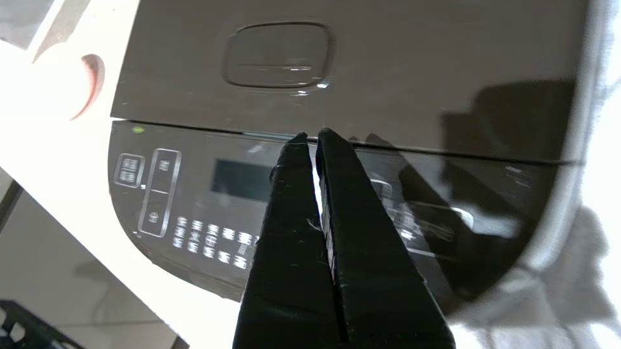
lens-to-surface at 15,206 distance: 67.5 cm
the surface at 515,268-the surface at 90,237 closer to camera: the surface at 515,268
farthest of the surface at 576,79 and the surface at 157,296: the surface at 157,296
camera depth of the surface at 66,27: 66.1 cm
